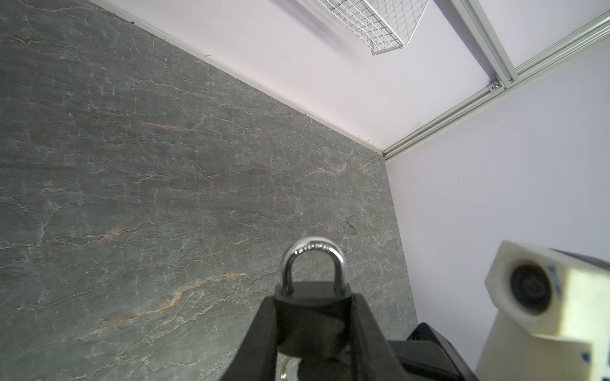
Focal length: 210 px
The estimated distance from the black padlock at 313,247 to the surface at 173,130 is 39 centimeters.
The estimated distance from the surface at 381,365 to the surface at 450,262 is 66 centimeters.
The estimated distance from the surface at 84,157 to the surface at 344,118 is 60 centimeters.
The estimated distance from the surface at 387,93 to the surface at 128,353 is 72 centimeters.
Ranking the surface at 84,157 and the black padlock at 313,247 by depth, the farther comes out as the surface at 84,157.
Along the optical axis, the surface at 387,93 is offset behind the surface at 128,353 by 36 centimeters.
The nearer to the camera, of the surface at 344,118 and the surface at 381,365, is the surface at 381,365.
